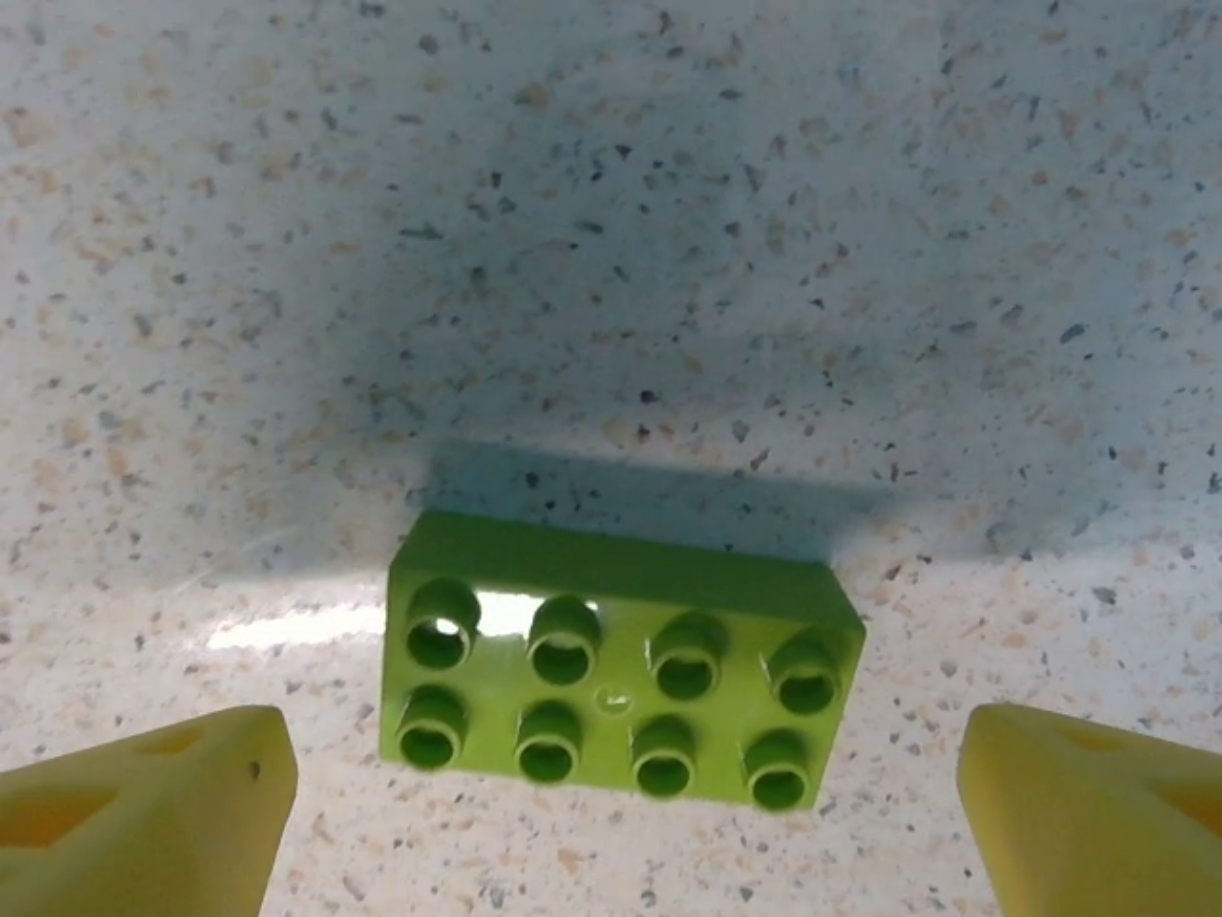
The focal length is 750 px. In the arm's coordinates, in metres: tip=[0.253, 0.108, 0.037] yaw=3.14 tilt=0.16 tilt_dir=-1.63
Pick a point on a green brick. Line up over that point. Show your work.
Green brick: at (621, 660)
Going straight down, the gripper lands at: (623, 698)
Offset right in the picture ≈ 0.000 m
Offset up in the picture ≈ 0.006 m
Picture right, in the arm's axes = (cos(yaw), sin(yaw)) = (cos(3.14), sin(3.14)) = (-1.000, 0.002)
Picture up, in the arm's axes = (-sin(yaw), cos(yaw)) = (-0.002, -1.000)
Move = offset right × picture right + offset up × picture up = 0.000 × (-1.000, 0.002) + 0.006 × (-0.002, -1.000) = (0.000, -0.006) m
Goal = tip + move = (0.253, 0.108) + (0.000, -0.006) = (0.253, 0.102) m
Length of the move = √(0.000² + (-0.006)²) = 0.006 m
Lined up to begin with (within 0.02 m)? 0.006 < 0.02, so yes
